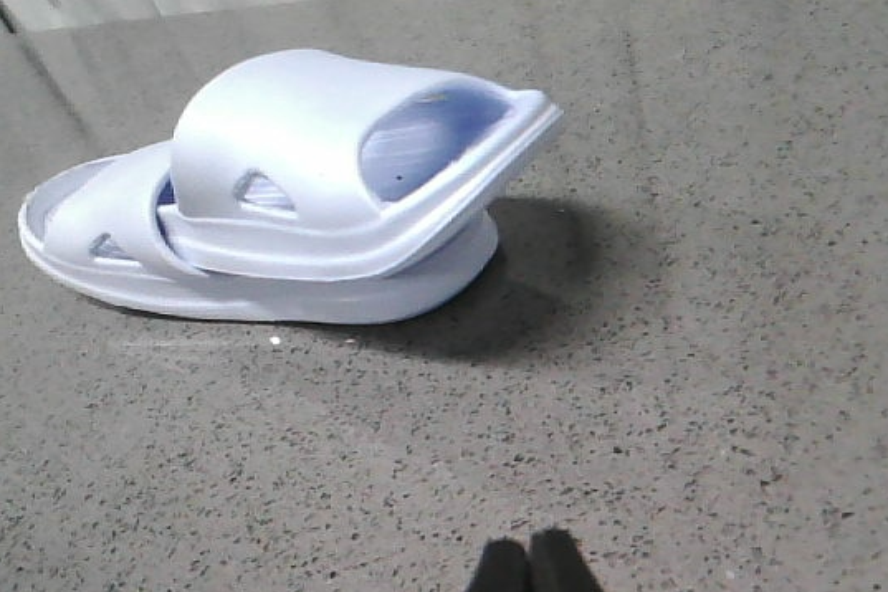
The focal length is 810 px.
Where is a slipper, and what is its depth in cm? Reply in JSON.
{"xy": [319, 187], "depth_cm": 25.3}
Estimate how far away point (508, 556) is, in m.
0.105
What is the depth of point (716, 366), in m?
0.266
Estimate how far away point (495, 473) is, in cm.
25.7
